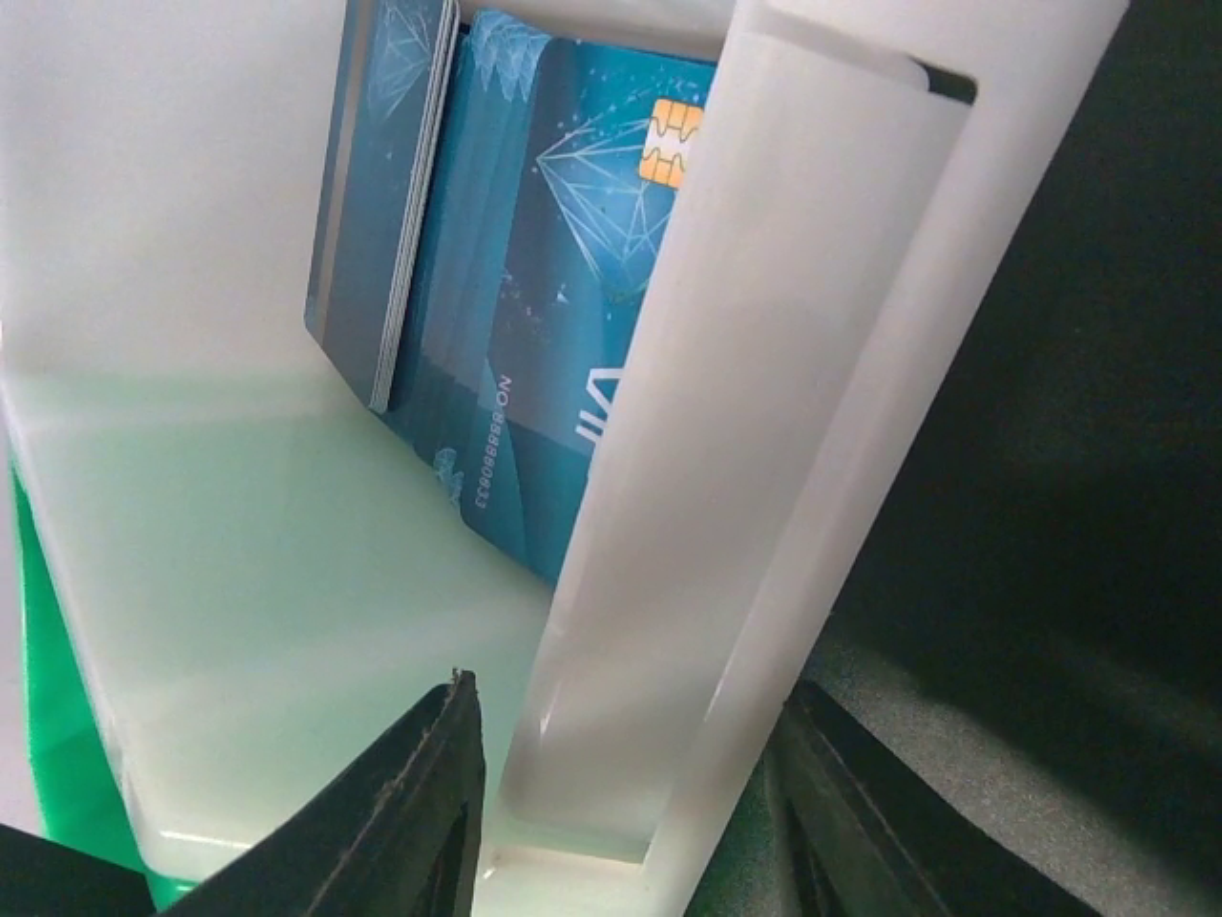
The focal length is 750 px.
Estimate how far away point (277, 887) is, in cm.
5.1
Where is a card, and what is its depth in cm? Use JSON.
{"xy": [617, 113], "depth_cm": 10.9}
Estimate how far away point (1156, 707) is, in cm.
8.0
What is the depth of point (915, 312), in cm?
6.4
